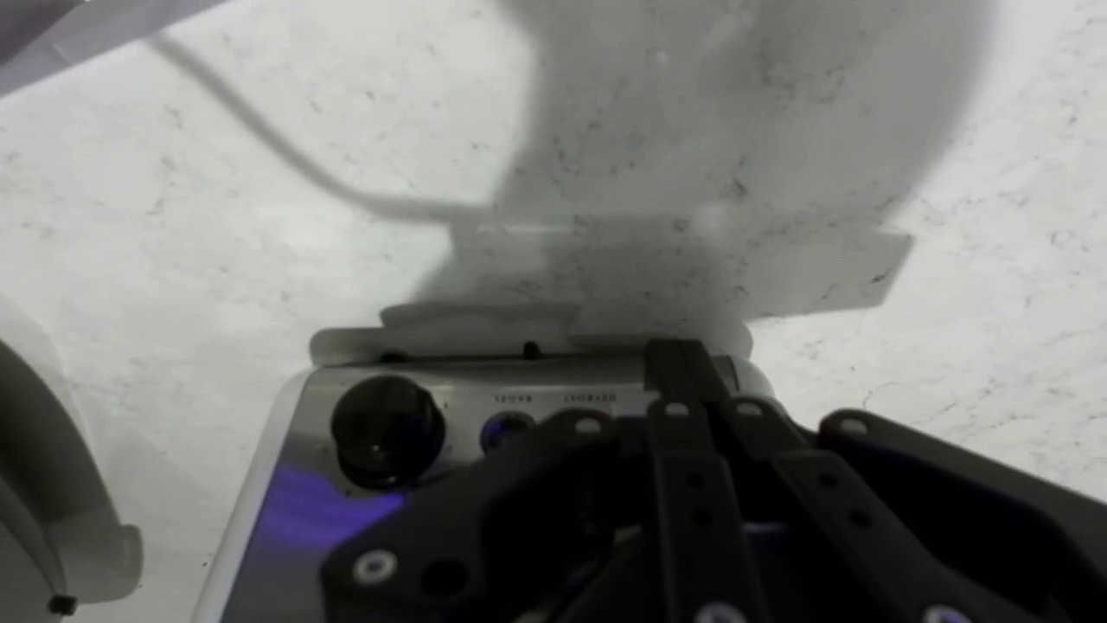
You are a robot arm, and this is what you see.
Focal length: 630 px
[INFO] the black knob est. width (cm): 2.8
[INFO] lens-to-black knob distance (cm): 16.2
